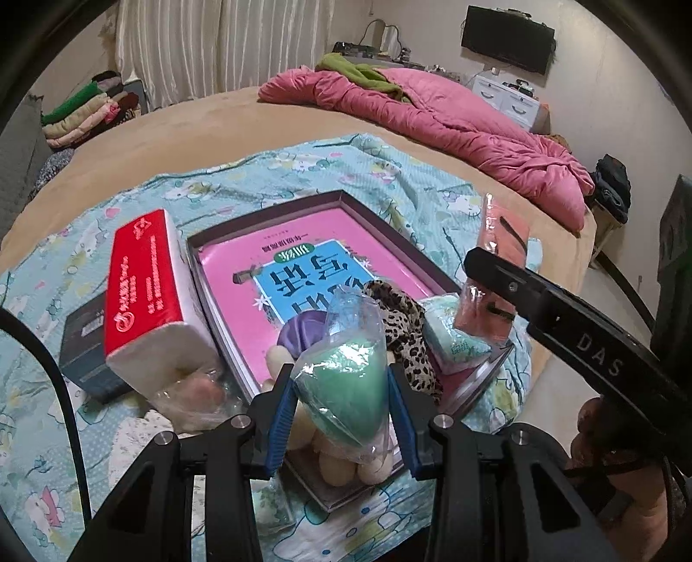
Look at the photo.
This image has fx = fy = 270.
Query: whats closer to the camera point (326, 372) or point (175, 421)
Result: Point (326, 372) is closer.
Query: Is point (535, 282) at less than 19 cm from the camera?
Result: Yes
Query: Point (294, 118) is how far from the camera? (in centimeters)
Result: Close to 68.8 cm.
